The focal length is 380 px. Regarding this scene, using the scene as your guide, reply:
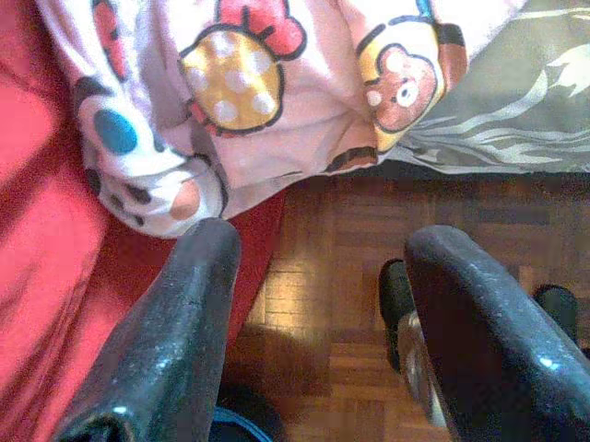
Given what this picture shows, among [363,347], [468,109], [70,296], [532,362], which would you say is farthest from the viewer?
[363,347]

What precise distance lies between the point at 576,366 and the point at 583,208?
74.3cm

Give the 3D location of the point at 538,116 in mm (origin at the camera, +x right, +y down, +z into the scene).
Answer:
(211, -89, 316)

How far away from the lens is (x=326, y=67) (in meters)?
0.24

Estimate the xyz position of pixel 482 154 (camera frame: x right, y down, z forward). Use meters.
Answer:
(0.201, -0.070, 0.394)

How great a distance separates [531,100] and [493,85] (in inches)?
1.45

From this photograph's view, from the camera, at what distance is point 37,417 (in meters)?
0.26

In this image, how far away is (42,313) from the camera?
24.2 cm

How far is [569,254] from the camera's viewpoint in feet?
2.10

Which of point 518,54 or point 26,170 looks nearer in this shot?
point 26,170

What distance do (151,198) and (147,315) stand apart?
259 mm

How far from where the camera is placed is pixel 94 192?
0.971 feet

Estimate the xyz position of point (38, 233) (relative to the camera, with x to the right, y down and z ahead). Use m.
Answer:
(-0.166, 0.009, 0.241)

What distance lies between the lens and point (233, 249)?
0.317 feet

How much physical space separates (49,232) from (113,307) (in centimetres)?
10.3

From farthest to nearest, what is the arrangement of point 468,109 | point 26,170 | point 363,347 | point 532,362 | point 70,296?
1. point 363,347
2. point 468,109
3. point 70,296
4. point 26,170
5. point 532,362

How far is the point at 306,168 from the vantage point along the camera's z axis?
0.32m

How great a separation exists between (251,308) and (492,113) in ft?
1.82

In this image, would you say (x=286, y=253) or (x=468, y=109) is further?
(x=286, y=253)

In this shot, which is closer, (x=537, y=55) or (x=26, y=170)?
(x=26, y=170)

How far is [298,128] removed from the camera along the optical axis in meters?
0.29

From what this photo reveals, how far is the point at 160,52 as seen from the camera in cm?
27.1

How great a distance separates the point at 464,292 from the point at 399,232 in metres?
0.63
